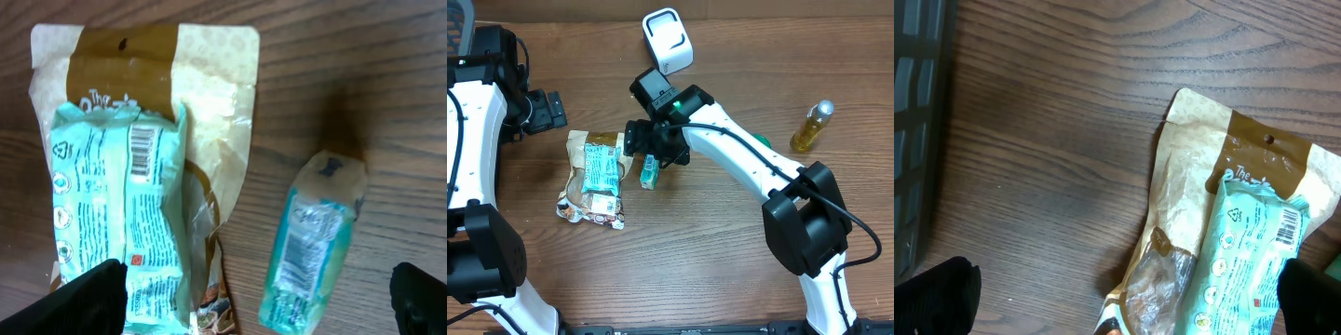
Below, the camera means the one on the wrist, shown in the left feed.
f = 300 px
Prompt: Compute the depth of the Kleenex tissue pack near [311, 244] in camera coordinates. Tell me briefly.
Response: 110 mm.

Prompt: what sideways move puts the gripper in line with the Kleenex tissue pack near [311, 244]? Tell me briefly.
Response: That's 16 mm right.

